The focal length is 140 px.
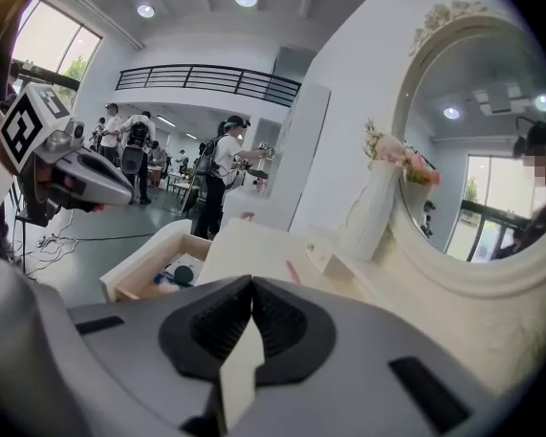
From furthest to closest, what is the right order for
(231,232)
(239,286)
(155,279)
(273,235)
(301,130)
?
(301,130)
(273,235)
(231,232)
(155,279)
(239,286)

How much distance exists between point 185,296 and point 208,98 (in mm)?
4123

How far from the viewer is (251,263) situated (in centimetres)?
34.8

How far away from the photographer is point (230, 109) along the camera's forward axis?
8.954ft

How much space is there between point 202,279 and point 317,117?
1.344 meters

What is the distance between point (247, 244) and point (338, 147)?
728 mm

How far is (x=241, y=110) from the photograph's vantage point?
9.069ft

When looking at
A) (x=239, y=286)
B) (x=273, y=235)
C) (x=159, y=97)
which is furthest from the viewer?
(x=159, y=97)

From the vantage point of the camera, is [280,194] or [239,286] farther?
[280,194]

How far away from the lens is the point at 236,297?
0.083 meters

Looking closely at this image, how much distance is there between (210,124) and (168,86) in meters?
1.648

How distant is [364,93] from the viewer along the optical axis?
513 mm

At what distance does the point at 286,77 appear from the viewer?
2.822 meters

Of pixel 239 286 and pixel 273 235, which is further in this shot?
pixel 273 235

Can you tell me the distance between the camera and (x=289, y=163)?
1117 millimetres

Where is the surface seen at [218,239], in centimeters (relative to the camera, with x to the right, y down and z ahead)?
(-16.0, 6.4, 40.7)

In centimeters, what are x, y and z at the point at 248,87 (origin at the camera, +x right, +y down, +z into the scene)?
(-53.2, -323.1, 272.4)

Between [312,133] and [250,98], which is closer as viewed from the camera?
[312,133]

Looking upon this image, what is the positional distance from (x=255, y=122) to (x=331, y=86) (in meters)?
2.338

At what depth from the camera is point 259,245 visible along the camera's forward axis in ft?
1.494

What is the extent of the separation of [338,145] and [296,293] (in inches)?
34.69

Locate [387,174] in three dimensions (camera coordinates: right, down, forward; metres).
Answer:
(0.268, -0.096, 0.284)

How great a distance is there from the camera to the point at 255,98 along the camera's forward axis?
272.9 cm
